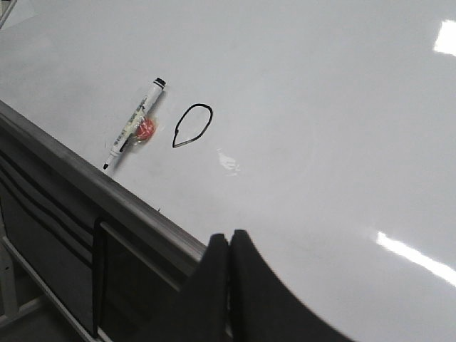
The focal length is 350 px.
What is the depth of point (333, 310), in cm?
31.3
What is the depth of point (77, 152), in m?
0.516
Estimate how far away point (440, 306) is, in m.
0.279
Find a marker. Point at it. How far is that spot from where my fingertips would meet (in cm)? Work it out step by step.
Where the fingertips would meet: at (232, 258), depth ≈ 11.7 cm
Marker: at (129, 131), depth ≈ 45.1 cm
Ahead = object depth - fingertip depth = 45.1 - 11.7 = 33.4 cm
Right of the fingertips ≈ -13.1 cm
Down from the fingertips ≈ -7.3 cm
Distance = √(ahead² + right² + down²) = √(33.4² + (-13.1)² + (-7.3)²) = 36.6 cm
